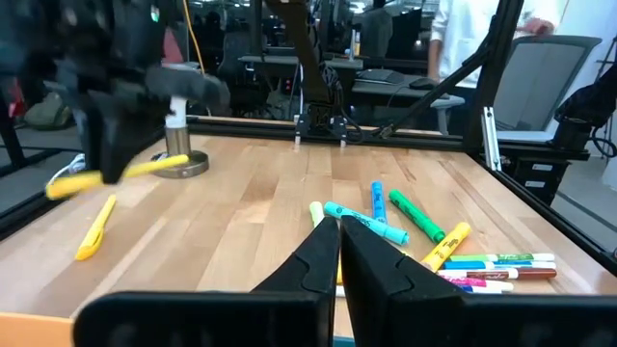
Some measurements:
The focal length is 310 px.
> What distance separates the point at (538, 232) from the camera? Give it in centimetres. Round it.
Around 45 centimetres
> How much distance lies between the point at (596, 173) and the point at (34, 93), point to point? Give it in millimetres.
Around 5666 millimetres
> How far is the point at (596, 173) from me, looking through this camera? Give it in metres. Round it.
Around 2.73 metres
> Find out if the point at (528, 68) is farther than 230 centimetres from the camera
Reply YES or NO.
NO
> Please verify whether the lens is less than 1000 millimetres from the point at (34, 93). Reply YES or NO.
NO
